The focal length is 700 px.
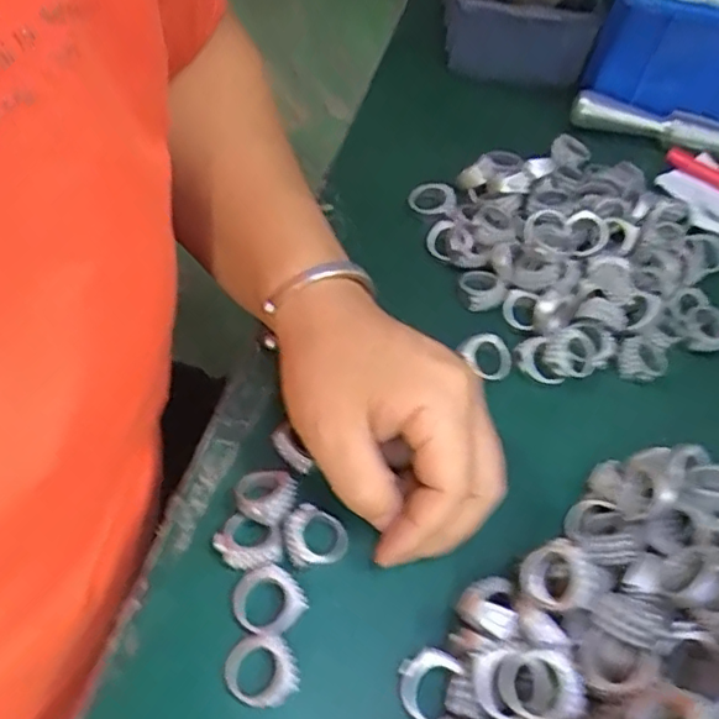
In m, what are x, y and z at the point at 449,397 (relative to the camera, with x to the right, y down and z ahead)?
(0.032, 0.014, 0.252)

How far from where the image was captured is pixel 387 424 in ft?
0.86

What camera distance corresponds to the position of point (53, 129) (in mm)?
208

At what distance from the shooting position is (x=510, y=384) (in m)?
0.34

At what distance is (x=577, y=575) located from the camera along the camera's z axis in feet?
0.80

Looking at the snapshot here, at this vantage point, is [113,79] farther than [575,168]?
No

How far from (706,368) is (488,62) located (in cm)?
24.7

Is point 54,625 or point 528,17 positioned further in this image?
point 528,17

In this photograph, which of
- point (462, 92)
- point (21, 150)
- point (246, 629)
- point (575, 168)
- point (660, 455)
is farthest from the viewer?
point (462, 92)

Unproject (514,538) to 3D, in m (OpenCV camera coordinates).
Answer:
(0.066, 0.076, 0.300)

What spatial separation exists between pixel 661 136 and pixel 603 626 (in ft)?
1.12

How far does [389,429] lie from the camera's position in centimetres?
26.4

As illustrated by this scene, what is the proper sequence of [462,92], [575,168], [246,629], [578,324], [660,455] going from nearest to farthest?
[246,629], [660,455], [578,324], [575,168], [462,92]

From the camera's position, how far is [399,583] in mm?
279

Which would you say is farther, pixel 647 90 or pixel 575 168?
pixel 647 90

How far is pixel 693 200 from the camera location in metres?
0.42

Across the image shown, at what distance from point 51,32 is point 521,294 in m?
0.24

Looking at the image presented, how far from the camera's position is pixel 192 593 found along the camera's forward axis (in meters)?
0.27

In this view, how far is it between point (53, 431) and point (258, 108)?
0.20 meters

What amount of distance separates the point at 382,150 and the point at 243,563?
404 millimetres

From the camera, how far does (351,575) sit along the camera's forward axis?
28.0 cm

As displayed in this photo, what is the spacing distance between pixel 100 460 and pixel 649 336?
265mm

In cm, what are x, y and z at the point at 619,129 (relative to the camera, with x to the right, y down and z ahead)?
(17.2, -15.2, 46.3)
